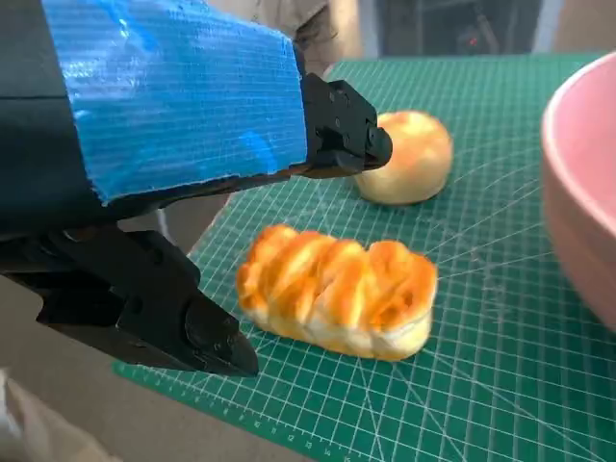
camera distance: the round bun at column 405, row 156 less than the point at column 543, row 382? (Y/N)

N

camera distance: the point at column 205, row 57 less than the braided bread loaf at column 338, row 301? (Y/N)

Y

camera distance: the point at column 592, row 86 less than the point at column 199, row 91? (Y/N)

N

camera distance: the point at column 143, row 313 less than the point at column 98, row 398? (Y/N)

Y

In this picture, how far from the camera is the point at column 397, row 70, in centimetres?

43

